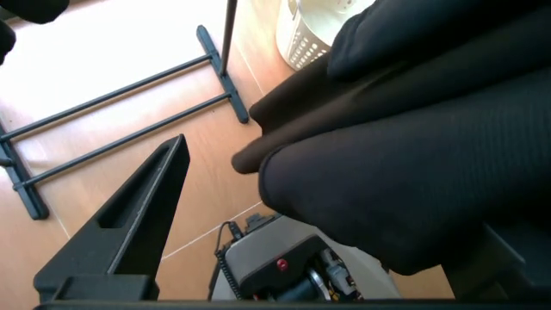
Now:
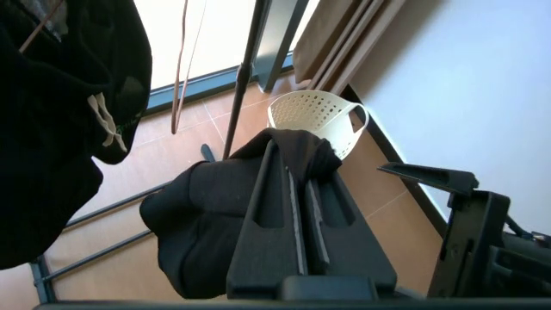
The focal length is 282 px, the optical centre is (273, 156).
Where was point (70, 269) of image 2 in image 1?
[53, 173]
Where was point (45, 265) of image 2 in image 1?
[22, 167]
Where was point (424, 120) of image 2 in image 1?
out of view
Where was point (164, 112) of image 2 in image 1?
out of view
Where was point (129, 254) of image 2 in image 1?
[119, 159]
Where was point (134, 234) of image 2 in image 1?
[123, 136]
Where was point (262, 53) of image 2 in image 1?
out of view
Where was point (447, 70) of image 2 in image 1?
out of view
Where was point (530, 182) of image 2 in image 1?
out of view
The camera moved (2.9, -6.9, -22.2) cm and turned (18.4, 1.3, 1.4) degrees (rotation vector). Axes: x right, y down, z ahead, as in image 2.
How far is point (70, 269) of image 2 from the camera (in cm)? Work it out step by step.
Same point in image 1: (53, 173)
Lens distortion: small
Corrected for the turn = (53, 173) rotated by (-18.4, -1.3, -1.4) degrees = (26, 277)
Parallax in x = 26 - 70 = -44 px
Pixels from centre = 26 - 273 = -247 px
Depth = (focal length · move right - pixels from centre · move ahead) / parallax = (282 · 2.9 - (-247) · (-22.2)) / (-44) = (817.8 - 5483.4) / (-44) = -4665.6 / (-44) = 106.0 cm
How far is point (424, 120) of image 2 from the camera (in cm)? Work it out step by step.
Same point in image 1: out of view, so can't triangulate
Depth by eye ≈ 137.1 cm
